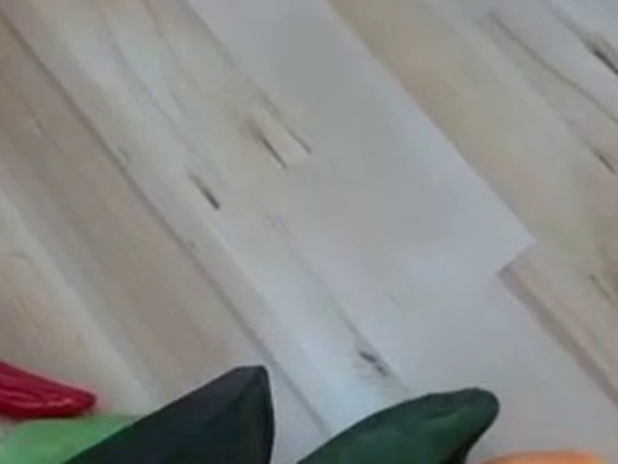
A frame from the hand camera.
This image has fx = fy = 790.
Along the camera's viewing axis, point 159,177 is 27.0 centimetres out.
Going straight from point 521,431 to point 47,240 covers 15.7 centimetres.
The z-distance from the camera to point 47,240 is 25.8 centimetres.
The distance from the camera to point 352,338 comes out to 24.9 centimetres.
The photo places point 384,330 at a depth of 25.1 centimetres.
